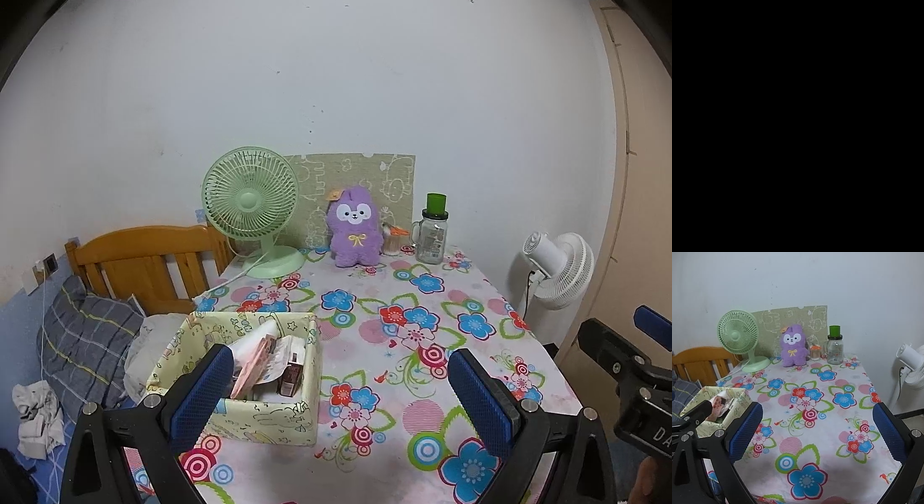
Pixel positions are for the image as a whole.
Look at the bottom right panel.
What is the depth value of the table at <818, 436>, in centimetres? approx. 33.0 centimetres
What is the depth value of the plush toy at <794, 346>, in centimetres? approx. 67.5 centimetres
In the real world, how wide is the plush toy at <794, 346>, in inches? approx. 4.8 inches
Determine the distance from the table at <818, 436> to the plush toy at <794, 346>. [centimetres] approx. 45.6 centimetres
